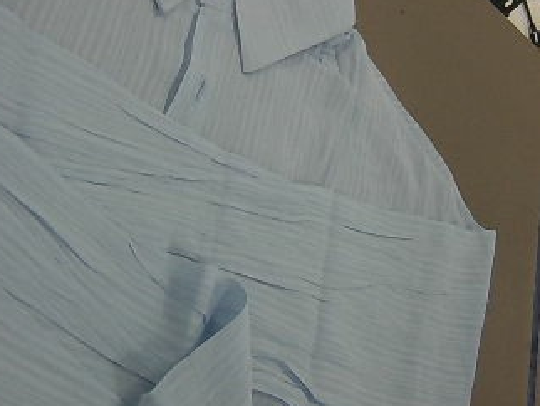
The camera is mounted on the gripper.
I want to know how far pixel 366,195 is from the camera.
52.0cm, roughly.
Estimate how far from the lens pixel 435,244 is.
Close to 56.0cm.
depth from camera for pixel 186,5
About 43.7cm from the camera.
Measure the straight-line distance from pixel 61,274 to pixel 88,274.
About 1.4cm, straight-line.
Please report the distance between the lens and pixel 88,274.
Maybe 36.7cm.
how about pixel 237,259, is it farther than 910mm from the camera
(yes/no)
No.
